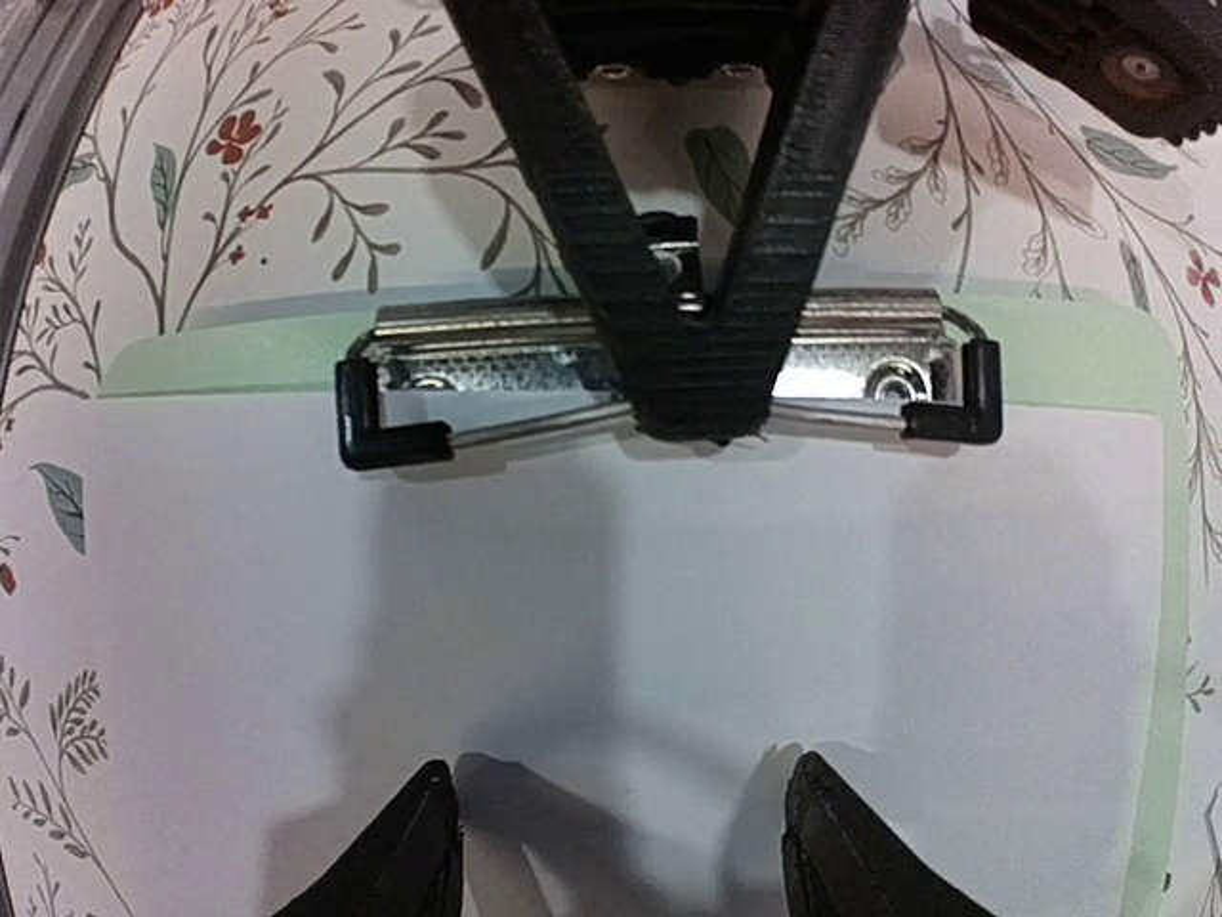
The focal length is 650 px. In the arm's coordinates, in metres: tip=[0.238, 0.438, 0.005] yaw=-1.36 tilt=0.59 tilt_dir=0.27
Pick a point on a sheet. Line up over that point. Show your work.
Sheet: at (631, 612)
Going straight down, the gripper lands at: (622, 782)
Gap right in the picture ≈ 0.002 m
Gap up in the picture ≈ 0.028 m
Picture right, in the arm's axes = (cos(yaw), sin(yaw)) = (cos(-1.36), sin(-1.36)) = (0.209, -0.978)
Picture up, in the arm's axes = (-sin(yaw), cos(yaw)) = (0.978, 0.209)
Move = gap right × picture right + gap up × picture up = 0.002 × (0.209, -0.978) + 0.028 × (0.978, 0.209) = (0.028, 0.004) m
Goal = tip + move = (0.238, 0.438) + (0.028, 0.004) = (0.266, 0.442) m
Length of the move = √(0.028² + 0.004²) = 0.028 m
Lined up before moving (within 0.02 m)? 0.028 ≥ 0.02, so no
